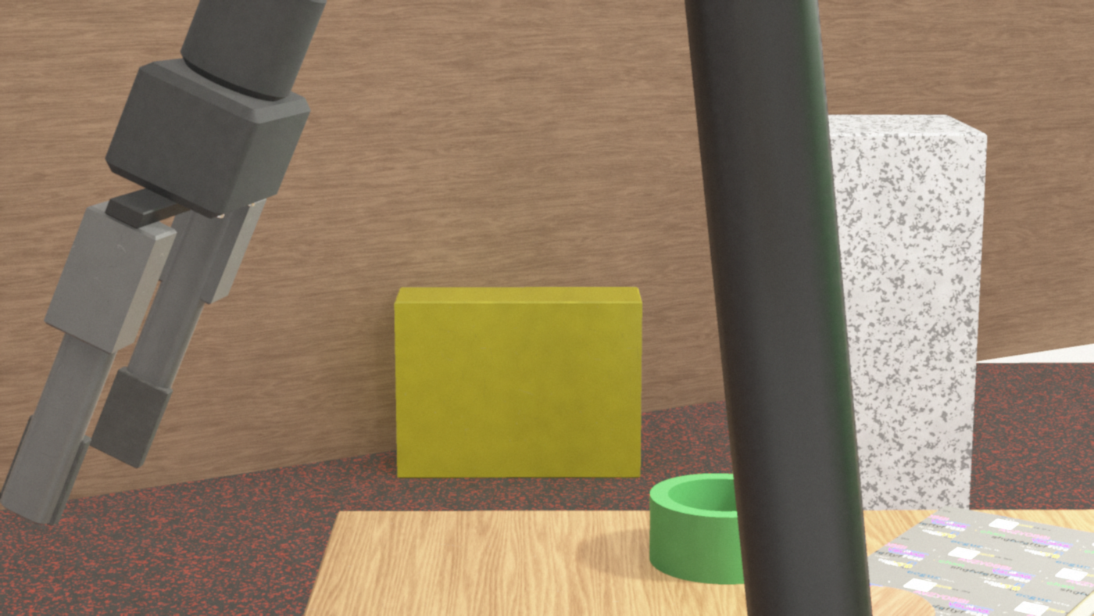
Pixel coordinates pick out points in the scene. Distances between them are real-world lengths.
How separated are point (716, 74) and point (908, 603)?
399 millimetres

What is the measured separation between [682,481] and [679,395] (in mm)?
3873

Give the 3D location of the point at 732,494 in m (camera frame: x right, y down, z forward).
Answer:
(0.134, 0.135, 1.343)

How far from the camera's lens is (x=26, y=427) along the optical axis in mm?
655

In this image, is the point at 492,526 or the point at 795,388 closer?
the point at 795,388

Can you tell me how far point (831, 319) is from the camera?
0.64 meters

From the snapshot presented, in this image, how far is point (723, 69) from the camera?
621mm

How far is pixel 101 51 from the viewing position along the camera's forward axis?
13.861ft

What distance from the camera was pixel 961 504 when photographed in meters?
3.59

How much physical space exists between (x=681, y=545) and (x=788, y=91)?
693 mm

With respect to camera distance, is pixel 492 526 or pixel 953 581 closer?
pixel 953 581

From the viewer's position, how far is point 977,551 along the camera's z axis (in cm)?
127.8

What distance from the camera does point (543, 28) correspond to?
4775 millimetres

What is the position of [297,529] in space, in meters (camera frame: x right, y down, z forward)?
(-0.559, 0.496, 4.162)

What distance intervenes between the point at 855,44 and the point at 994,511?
399.8cm

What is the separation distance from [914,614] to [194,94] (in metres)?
0.47

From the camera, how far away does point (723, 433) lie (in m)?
4.94

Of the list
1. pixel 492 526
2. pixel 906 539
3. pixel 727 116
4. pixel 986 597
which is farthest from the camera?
pixel 492 526

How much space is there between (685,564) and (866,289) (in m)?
2.29

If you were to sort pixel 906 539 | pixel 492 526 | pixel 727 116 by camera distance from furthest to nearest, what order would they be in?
pixel 492 526 > pixel 906 539 > pixel 727 116

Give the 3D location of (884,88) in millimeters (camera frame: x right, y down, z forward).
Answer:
(972, -632, 5360)

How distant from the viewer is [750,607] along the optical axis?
0.67m

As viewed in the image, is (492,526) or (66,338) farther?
(492,526)
